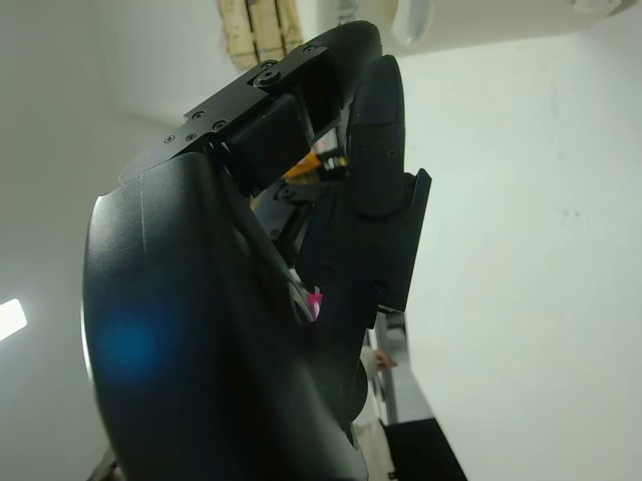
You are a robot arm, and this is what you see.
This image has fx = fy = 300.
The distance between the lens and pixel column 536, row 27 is 126 mm.
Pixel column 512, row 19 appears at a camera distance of 120 mm.
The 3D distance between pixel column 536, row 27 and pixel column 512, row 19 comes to 17 mm.
